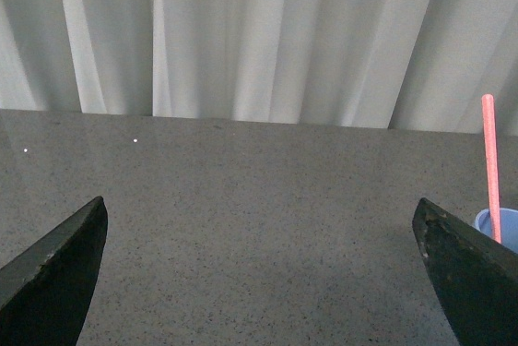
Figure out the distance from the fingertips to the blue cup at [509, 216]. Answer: 37.0 cm.
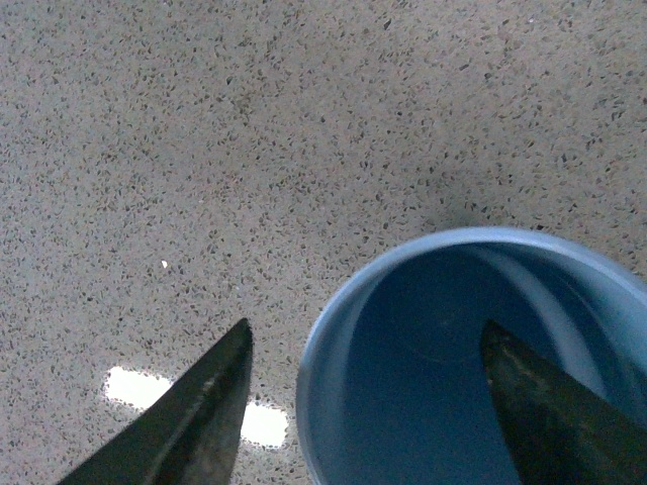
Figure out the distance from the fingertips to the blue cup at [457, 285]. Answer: 8.7 cm.
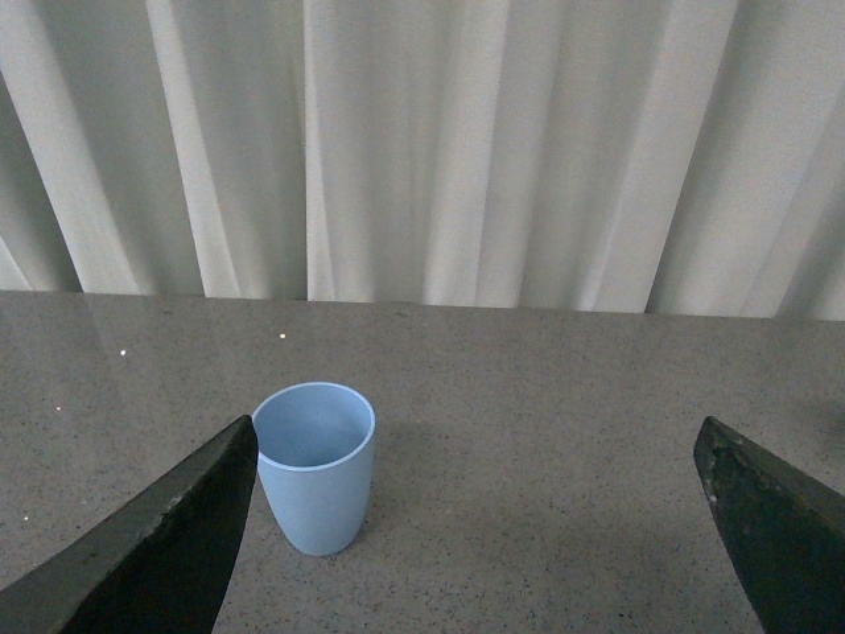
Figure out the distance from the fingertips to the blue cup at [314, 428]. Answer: 30.8 cm.
